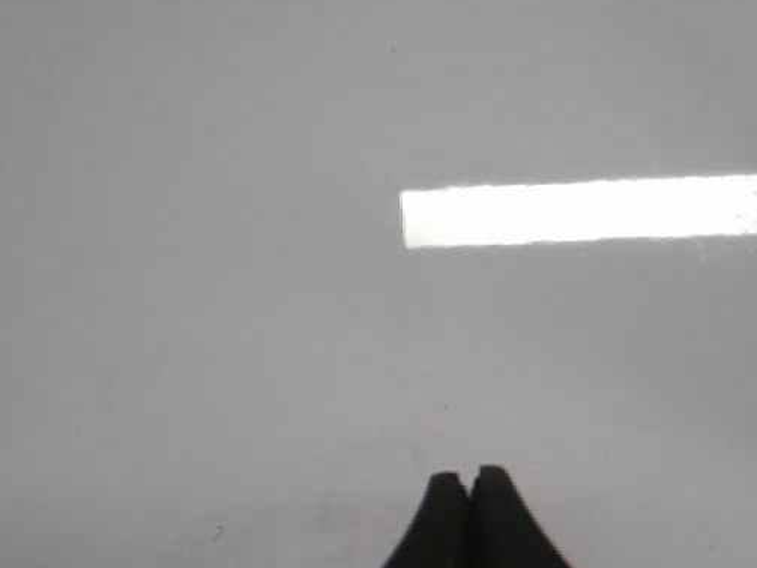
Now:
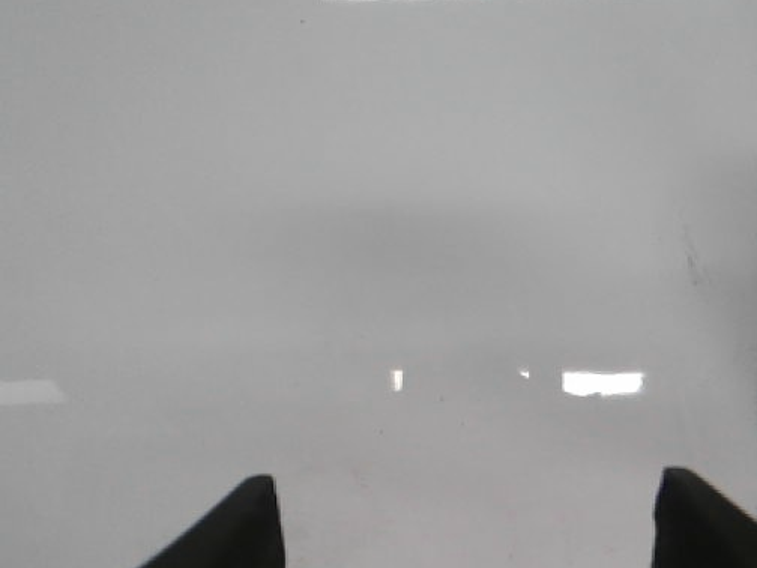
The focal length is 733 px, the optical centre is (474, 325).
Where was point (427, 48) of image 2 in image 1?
[503, 65]
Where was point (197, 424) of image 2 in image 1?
[254, 399]
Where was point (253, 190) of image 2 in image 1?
[334, 181]
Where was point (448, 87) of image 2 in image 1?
[522, 94]
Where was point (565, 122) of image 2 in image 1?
[634, 119]
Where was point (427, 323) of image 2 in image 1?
[498, 299]
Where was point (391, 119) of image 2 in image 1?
[468, 121]
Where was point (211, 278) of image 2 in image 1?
[285, 259]
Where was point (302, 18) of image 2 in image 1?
[392, 46]
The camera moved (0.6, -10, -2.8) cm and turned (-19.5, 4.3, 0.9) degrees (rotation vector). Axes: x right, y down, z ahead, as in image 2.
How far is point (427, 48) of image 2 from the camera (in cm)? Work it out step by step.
In image 1: (503, 65)
Lens distortion: small
With the camera's turn undone = (503, 65) rotated by (19.5, -4.3, -0.9) degrees = (440, -269)
Shift in y = -269 − 48 = -317 px
Pixels from centre = -269 − 325 = -594 px
Depth = (focal length × move down − pixels from centre × move ahead) / shift = (733 × (-10) − (-594) × (-2.8)) / (-317) = (-7330 − 1663.2) / (-317) = -8993.2 / (-317) = 28.4 cm
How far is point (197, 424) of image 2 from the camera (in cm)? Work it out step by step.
In image 1: (254, 399)
Lens distortion: small
With the camera's turn undone = (254, 399) rotated by (19.5, -4.3, -0.9) degrees = (185, 148)
Shift in y = 148 − 424 = -276 px
Pixels from centre = 148 − 325 = -177 px
Depth = (focal length × move down − pixels from centre × move ahead) / shift = (733 × (-10) − (-177) × (-2.8)) / (-276) = (-7330 − 495.6) / (-276) = -7825.6 / (-276) = 28.4 cm
